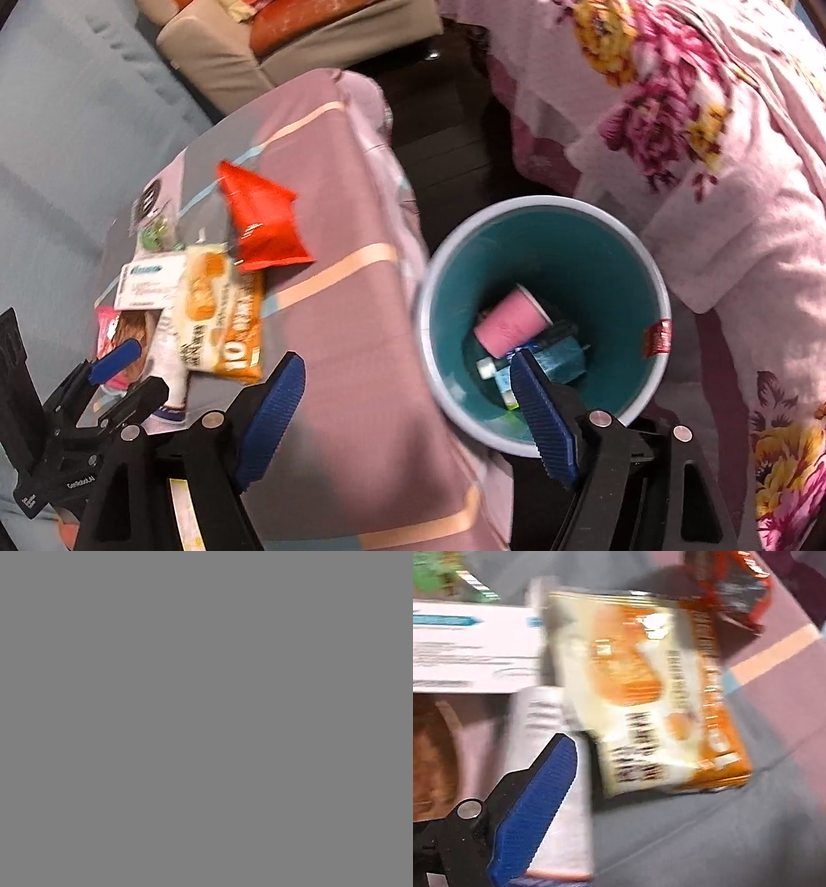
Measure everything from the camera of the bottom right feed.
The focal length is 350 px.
- camera to the white box at x=441, y=648 distance pls
Tell me briefly.
- About 0.182 m from the camera.
- Does the green wrapper at x=431, y=560 or pixel x=609, y=582 sit farther from the camera? Tell me briefly.
- Pixel x=609, y=582.
- Seen from the camera, which is farther off, the red wrapper at x=732, y=573 or the white sachet at x=571, y=835? Tell me briefly.
- Probably the red wrapper.
- Please verify whether the lens is less than 0.12 m from pixel x=696, y=663.
- no
- does the camera sit more than 0.13 m from the orange-and-white snack bag at x=652, y=685
- yes
- From the camera, how far is pixel x=737, y=650? Tell me briefly.
- Roughly 0.235 m from the viewpoint.
- Pixel x=744, y=788: less than 0.48 m from camera?
- yes
- If you stretched a string from the white box at x=441, y=648 straight to the red wrapper at x=732, y=573, how long would it be? Tell me briefly.
- Around 0.177 m, point to point.
